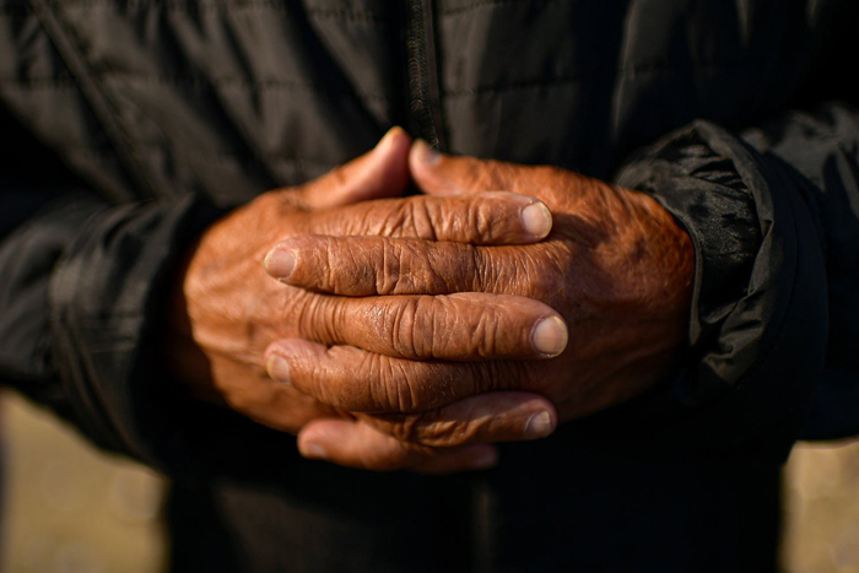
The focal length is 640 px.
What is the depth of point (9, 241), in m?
0.282
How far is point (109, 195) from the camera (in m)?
0.299
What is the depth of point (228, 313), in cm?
24.8
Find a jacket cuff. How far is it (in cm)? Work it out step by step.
Position in the image: (736, 293)
Edge pixels: (722, 129), (751, 443)
Span in the image = sqrt((751 - 722)**2 + (443 - 129)**2) = 315 px
True span ~ 11.0 cm
Distance = focal length * true span / span in the image = 640 * 11.0 / 315 = 22.3 cm
